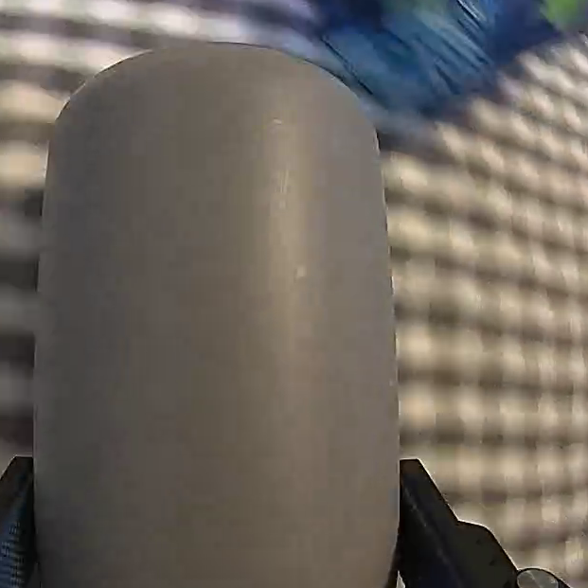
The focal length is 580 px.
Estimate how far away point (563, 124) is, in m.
0.216
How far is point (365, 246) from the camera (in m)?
0.100
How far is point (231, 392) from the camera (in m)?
0.085
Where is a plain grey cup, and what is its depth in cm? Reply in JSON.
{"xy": [218, 412], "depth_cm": 8.4}
